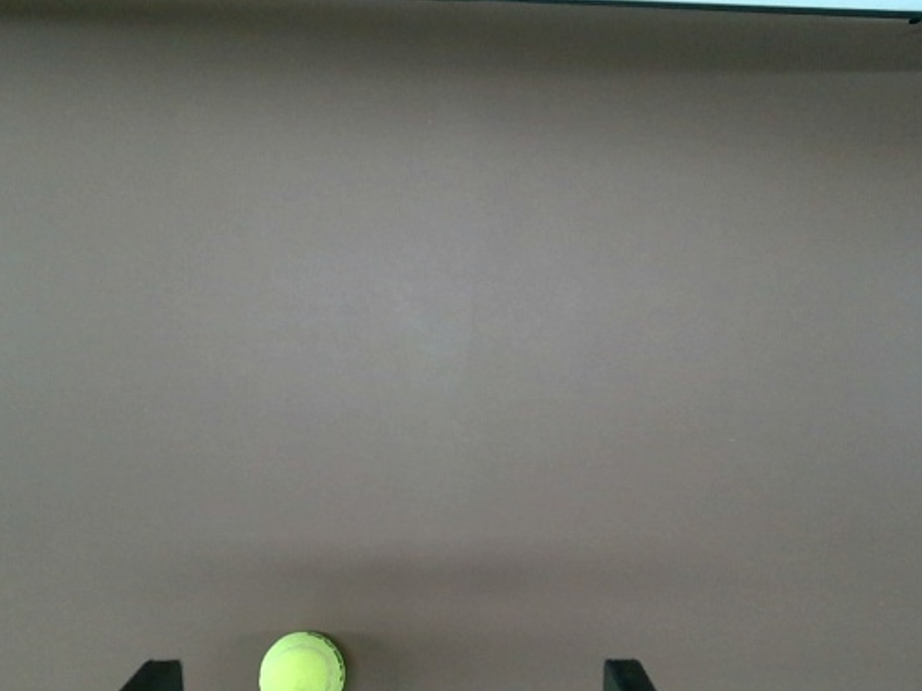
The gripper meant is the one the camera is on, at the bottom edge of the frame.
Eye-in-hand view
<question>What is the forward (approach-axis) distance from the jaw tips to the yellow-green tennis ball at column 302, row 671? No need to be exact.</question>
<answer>37 centimeters forward.</answer>
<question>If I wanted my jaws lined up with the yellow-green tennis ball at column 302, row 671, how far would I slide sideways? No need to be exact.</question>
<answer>Just about 10 centimeters to the left.</answer>
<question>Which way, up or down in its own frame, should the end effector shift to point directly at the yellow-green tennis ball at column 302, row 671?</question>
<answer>You'd move down.</answer>
